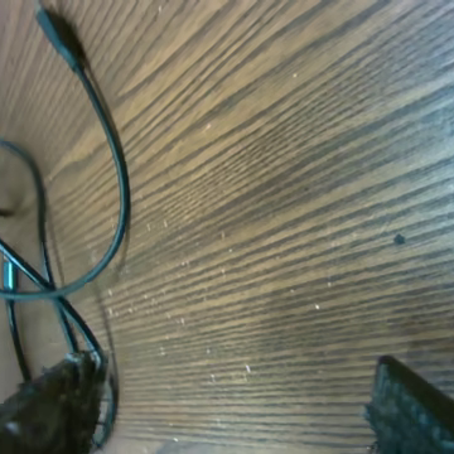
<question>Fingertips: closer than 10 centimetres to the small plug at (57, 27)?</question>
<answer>no</answer>
